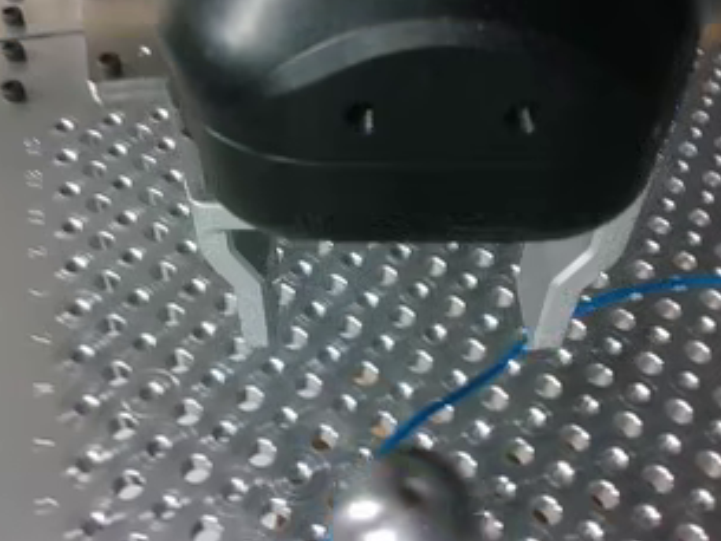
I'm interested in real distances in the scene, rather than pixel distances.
1. I'm wondering how far the spot at (707, 36) is from the spot at (511, 263). No need to be exact.
21cm.
2. Can you tell how far the spot at (202, 303) is from the camera? No need to be exact.
26cm.
3. Say how far the spot at (202, 303) is from the spot at (171, 265). No need to be exact.
2cm.
4. Say the depth of the spot at (707, 36). No need to be exact.
40cm.
